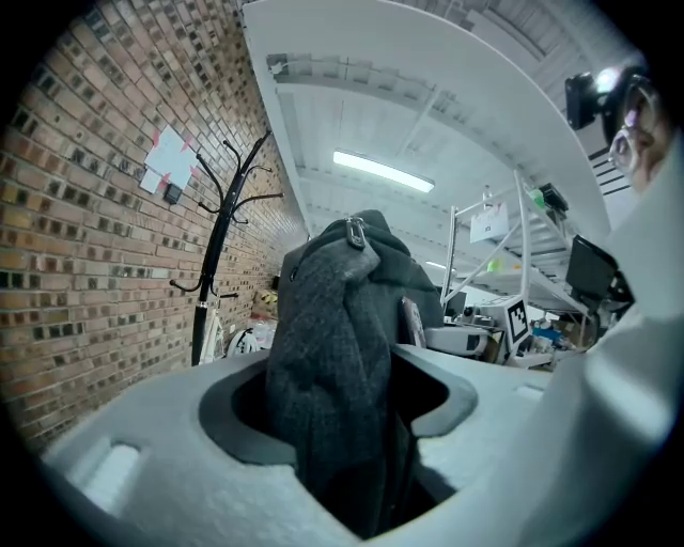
(1) Depth reading at pixel (x=290, y=191)?
Solution: I'd say 2.24 meters.
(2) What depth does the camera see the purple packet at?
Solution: There isn't a purple packet in this view.
(3) Straight-line distance, the coat rack seen at (x=217, y=240) to pixel (x=442, y=237)?
Solution: Straight line: 4.28 meters.
